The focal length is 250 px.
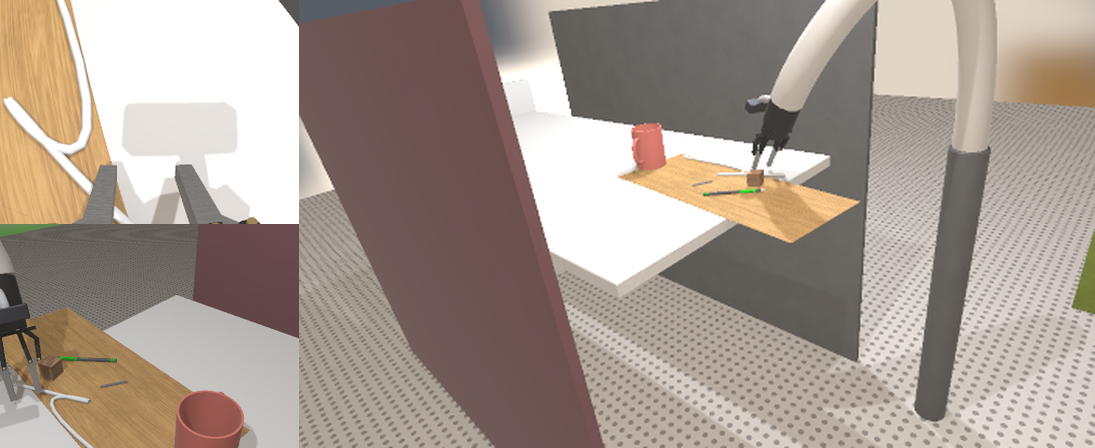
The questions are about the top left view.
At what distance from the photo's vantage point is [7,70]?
6.54 inches

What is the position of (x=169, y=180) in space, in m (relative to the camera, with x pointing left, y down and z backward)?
(-0.013, 0.043, -0.150)

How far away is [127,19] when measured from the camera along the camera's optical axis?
0.595 ft

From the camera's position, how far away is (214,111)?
0.163 m

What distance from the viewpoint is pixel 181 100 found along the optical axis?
6.48 inches

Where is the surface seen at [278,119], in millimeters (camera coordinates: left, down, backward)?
(-94, 7, -162)

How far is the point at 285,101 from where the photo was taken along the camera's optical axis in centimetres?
16.6

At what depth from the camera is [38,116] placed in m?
0.158

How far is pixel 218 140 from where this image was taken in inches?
6.21

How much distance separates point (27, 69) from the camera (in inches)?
6.57

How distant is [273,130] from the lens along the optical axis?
0.160 m
